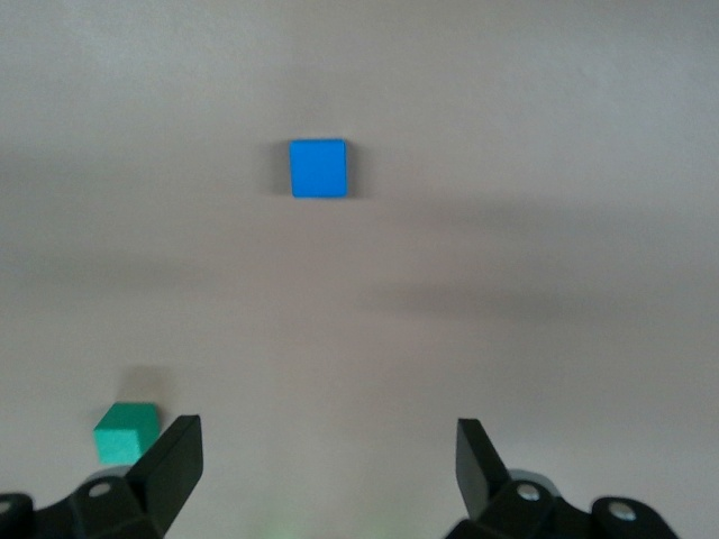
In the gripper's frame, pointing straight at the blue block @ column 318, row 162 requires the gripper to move up.
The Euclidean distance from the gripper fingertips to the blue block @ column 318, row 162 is 27.3 cm.
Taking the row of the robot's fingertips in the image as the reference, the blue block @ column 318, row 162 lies above it.
